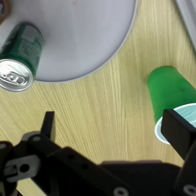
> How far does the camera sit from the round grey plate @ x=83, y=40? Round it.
The round grey plate @ x=83, y=40 appears at a camera distance of 0.33 meters.
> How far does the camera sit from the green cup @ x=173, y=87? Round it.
The green cup @ x=173, y=87 appears at a camera distance of 0.32 meters.
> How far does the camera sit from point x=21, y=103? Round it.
Point x=21, y=103 appears at a camera distance of 0.42 meters.
